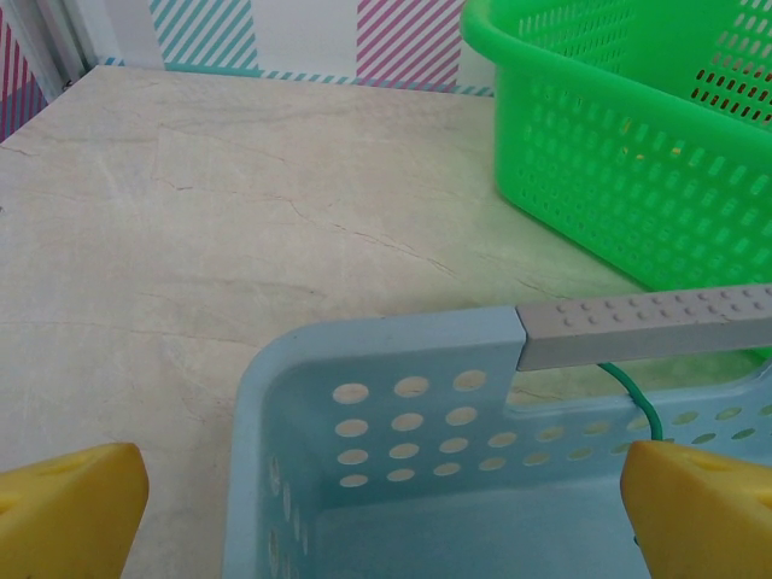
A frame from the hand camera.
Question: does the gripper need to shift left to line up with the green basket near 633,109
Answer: No.

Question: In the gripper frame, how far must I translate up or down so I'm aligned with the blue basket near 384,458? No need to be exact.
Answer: 3 cm down.

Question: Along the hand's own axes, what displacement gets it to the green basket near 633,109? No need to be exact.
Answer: 9 cm to the right, 6 cm up, 11 cm forward.

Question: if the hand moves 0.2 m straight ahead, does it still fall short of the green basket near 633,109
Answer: No.

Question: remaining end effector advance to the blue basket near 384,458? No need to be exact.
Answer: 3 cm.

